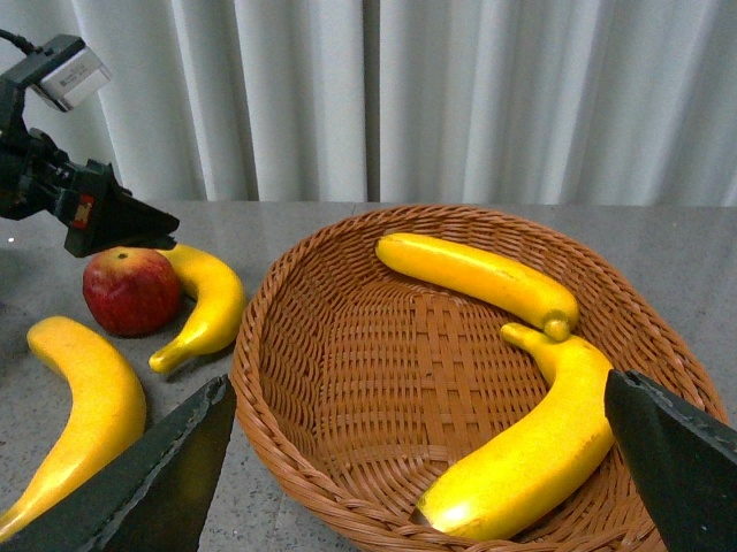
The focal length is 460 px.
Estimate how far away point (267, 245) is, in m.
0.520
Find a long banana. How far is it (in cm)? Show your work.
Pixel: (477, 273)
Endpoints: (471, 295), (490, 252)
Apparent size = sqrt((490 - 471)^2 + (295 - 252)^2) = 47 px
True size: about 3.9 cm
Depth = focal length * true size / apparent size = 460 * 3.9 / 47 = 38.2 cm
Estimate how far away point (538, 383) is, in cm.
31.4
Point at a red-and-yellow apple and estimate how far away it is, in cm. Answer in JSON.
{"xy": [131, 290], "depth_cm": 35.0}
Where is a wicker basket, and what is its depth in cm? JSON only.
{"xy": [374, 374], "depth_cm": 32.2}
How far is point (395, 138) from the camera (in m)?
0.602
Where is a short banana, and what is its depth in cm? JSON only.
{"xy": [106, 422], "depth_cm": 25.2}
